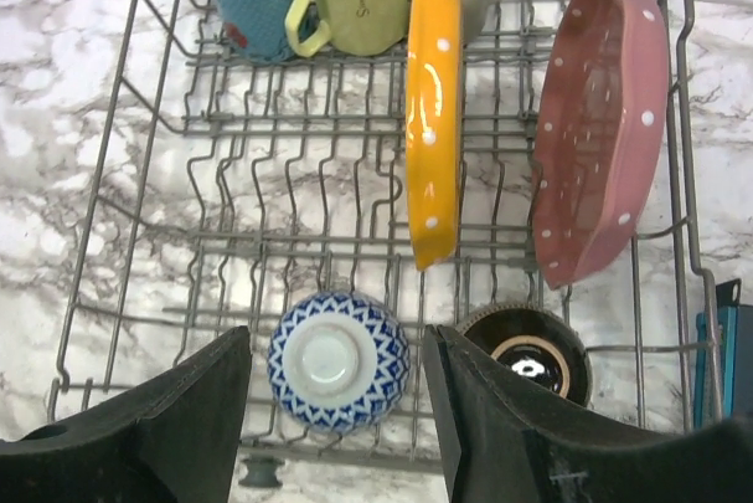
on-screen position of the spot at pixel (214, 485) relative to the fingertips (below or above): below
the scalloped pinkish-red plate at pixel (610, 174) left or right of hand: right
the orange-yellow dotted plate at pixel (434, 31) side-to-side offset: right 4.4 centimetres
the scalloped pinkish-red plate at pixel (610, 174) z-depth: 23.5 centimetres
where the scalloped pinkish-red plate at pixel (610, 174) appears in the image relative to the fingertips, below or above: above
